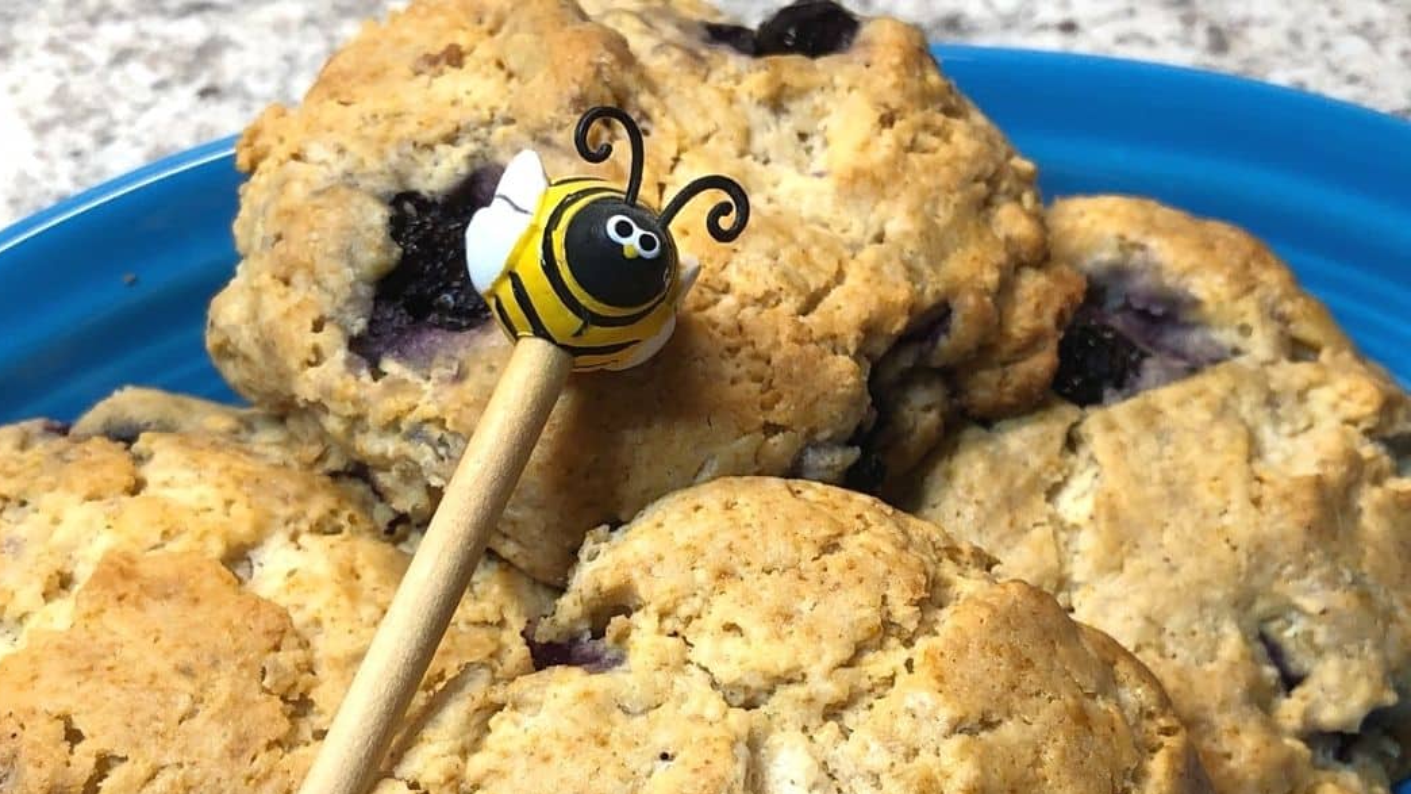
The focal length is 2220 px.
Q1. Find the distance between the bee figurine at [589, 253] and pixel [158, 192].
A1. Roughly 12.2 centimeters.

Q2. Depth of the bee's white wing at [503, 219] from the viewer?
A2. Roughly 21.3 centimeters.

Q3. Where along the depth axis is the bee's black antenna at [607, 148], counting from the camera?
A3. Roughly 21.5 centimeters.

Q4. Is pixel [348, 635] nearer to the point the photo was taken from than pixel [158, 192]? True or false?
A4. True.

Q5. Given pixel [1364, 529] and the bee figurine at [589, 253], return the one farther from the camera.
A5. Pixel [1364, 529].

